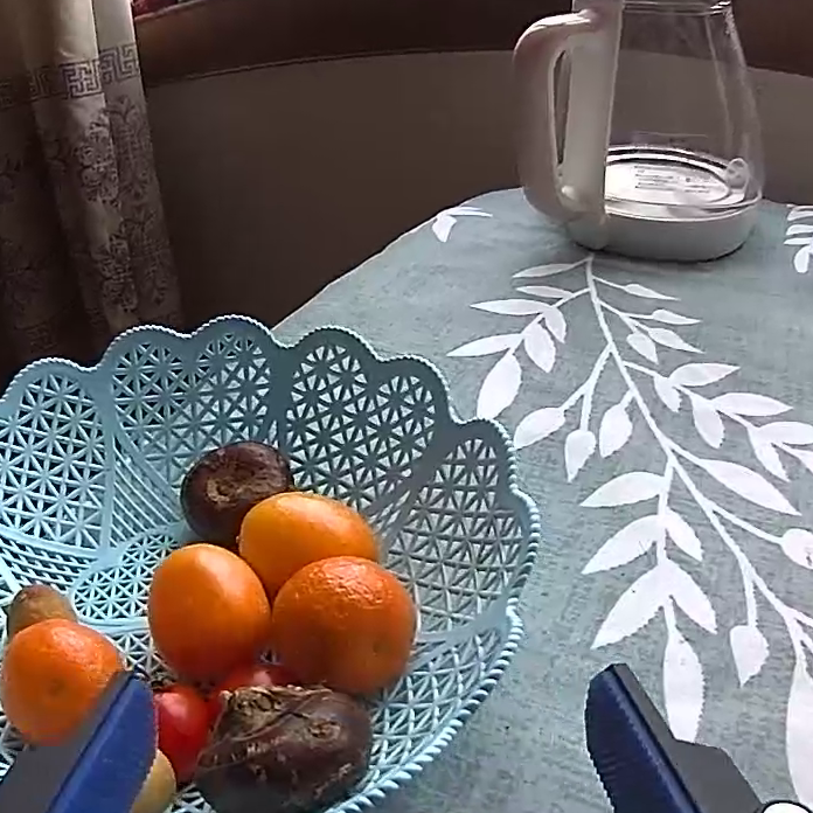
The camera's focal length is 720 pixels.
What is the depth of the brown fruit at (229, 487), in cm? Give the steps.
Physical size ≈ 4.2 cm
Edges: (190, 528), (271, 446)
Size in the image = √((271 − 190)² + (528 − 446)²) = 115 px
Depth = focal length × physical size ÷ size in the image = 720 × 4.2 ÷ 115 = 26.3 cm
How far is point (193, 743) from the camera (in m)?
0.181
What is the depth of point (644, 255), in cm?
43.5
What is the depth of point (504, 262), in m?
0.430
